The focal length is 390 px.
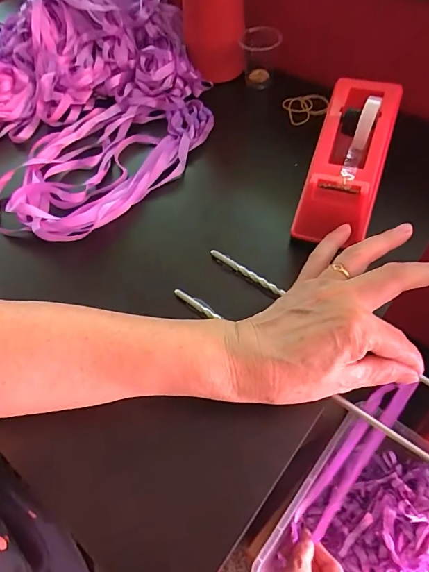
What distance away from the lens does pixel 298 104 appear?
46.4 centimetres

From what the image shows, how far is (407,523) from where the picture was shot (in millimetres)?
542

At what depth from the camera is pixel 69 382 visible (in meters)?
0.249

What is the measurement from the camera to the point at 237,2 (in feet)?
1.366

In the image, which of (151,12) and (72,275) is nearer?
(72,275)

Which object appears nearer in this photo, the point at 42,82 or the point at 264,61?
the point at 42,82

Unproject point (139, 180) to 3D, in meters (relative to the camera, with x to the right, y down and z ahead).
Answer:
(-0.076, -0.107, 0.397)

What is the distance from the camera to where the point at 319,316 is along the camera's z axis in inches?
9.53

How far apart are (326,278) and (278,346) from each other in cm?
6.3

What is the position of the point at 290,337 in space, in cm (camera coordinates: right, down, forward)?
(4.7, 3.2, 24.2)

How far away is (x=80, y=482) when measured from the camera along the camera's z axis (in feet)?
1.097

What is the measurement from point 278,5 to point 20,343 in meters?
0.481

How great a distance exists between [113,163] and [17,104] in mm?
168

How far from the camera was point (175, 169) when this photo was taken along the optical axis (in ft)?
1.325

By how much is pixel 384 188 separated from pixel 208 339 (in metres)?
0.330

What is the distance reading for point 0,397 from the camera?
0.814 ft

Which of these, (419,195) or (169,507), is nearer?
(169,507)

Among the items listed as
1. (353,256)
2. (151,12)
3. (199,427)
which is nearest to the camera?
(353,256)

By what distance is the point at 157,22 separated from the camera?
50.5 centimetres

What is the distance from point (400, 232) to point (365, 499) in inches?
18.60

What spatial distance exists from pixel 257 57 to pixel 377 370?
44.6 cm

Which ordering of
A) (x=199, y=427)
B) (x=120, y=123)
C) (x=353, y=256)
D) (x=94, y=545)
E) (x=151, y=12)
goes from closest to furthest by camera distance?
1. (x=353, y=256)
2. (x=199, y=427)
3. (x=94, y=545)
4. (x=120, y=123)
5. (x=151, y=12)

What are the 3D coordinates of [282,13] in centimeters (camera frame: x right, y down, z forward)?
(8.3, -33.2, 47.6)
